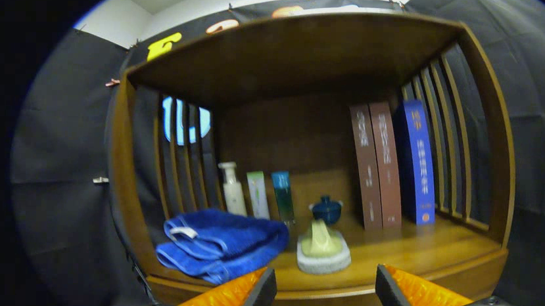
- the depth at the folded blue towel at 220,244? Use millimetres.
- roughly 267 mm
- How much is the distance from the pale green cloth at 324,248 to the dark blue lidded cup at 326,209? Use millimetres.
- roughly 183 mm
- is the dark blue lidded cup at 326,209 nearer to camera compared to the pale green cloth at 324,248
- nope
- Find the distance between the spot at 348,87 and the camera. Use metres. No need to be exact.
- roughly 0.54 m
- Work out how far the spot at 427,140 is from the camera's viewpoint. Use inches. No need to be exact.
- roughly 13 in
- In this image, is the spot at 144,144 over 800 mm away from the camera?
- yep
